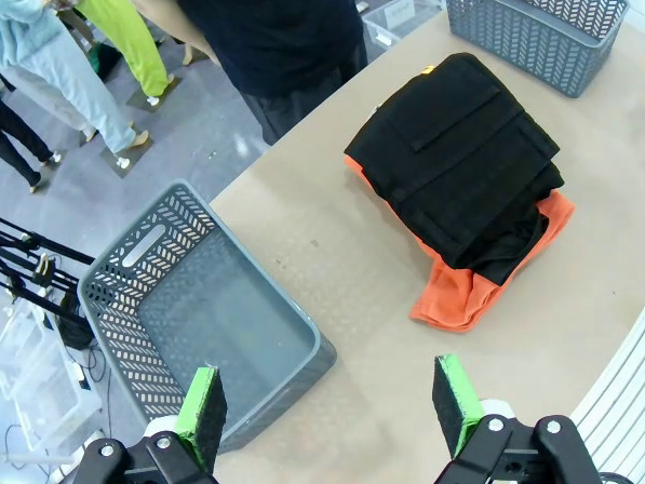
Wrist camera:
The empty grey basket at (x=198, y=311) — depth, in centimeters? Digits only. 54.7
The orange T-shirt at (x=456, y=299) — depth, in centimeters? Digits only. 43.9
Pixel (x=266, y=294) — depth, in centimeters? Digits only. 53.2
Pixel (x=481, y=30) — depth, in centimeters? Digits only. 57.8
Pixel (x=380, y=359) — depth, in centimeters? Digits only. 46.3
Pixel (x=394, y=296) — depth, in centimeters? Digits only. 48.9
